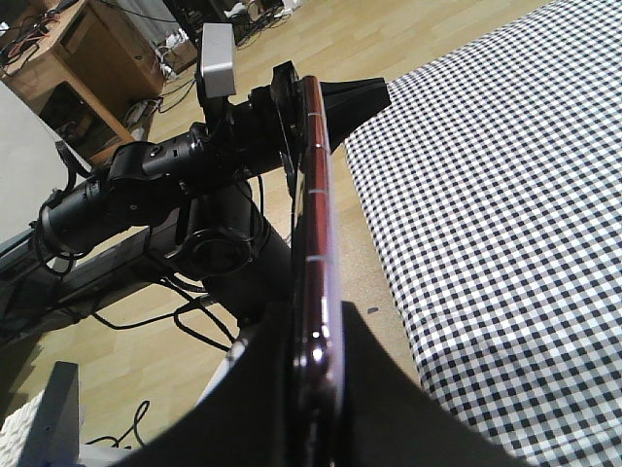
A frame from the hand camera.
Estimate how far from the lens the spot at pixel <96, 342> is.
In this image, the depth of the spot at pixel <96, 342> is roughly 76.0 in.
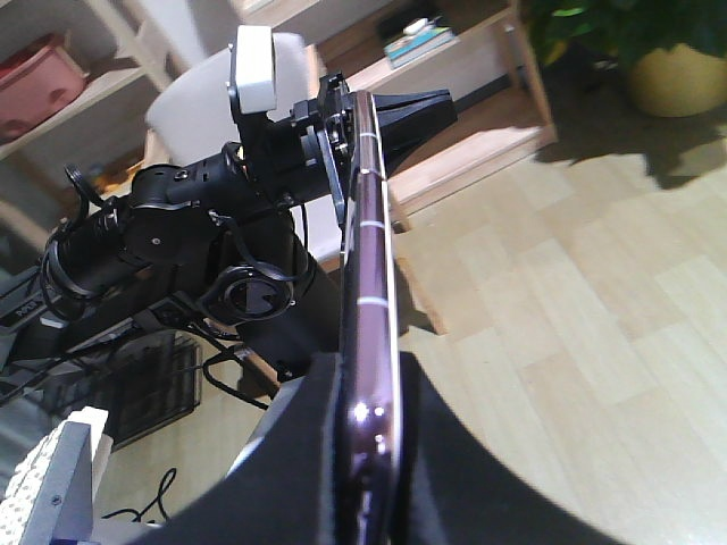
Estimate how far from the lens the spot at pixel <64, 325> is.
In this image, the depth of the spot at pixel <64, 325> is roughly 18.6 in.
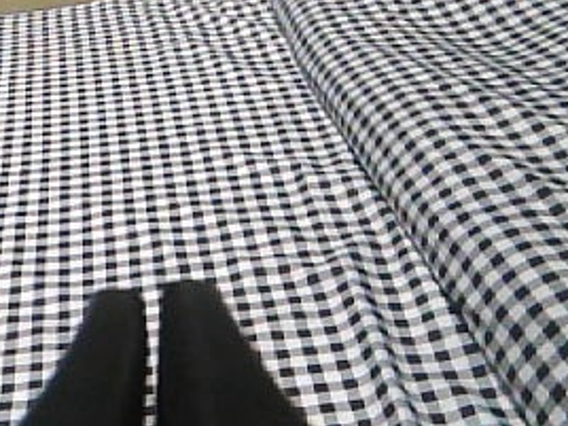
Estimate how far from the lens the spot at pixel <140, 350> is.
In this image, the depth of the spot at pixel <140, 350> is roughly 3.9 in.
